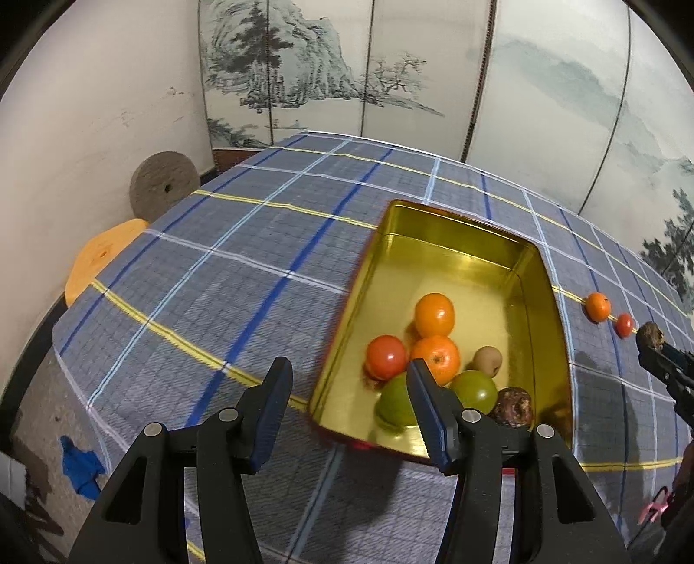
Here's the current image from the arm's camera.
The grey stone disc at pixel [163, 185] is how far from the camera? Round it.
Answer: ~111 cm
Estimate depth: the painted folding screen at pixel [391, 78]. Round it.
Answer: ~76 cm
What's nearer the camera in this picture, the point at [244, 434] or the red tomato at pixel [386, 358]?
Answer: the point at [244, 434]
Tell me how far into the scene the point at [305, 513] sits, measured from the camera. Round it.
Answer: ~12 cm
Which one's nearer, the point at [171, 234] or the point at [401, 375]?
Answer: the point at [401, 375]
